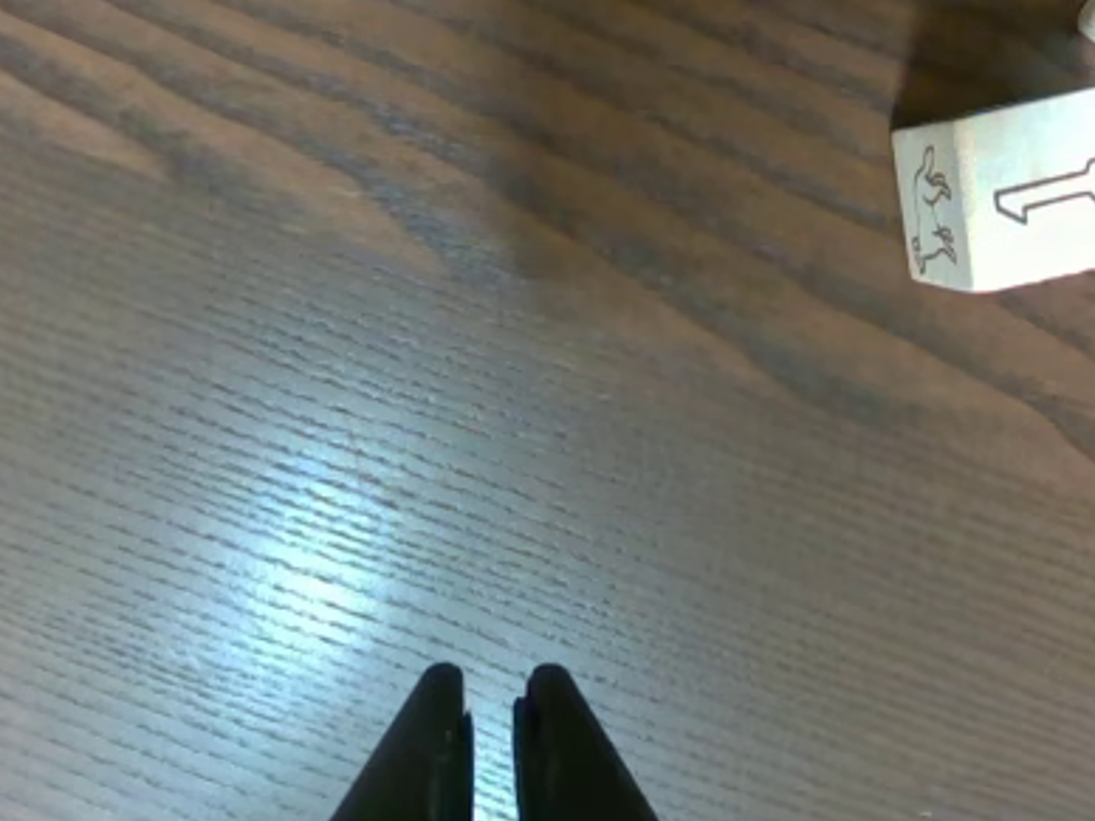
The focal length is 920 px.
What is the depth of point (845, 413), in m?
0.19
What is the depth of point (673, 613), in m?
0.20
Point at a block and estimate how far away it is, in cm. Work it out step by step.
Pixel: (1017, 176)
Endpoints: (1003, 107), (1041, 278)
Span in pixels = √((1041 − 1003)² + (278 − 107)²) = 175 px
Actual span ≈ 3.0 cm
Distance = focal length × actual span / span in pixels = 920 × 3.0 / 175 = 15.8 cm
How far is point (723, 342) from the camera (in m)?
0.19
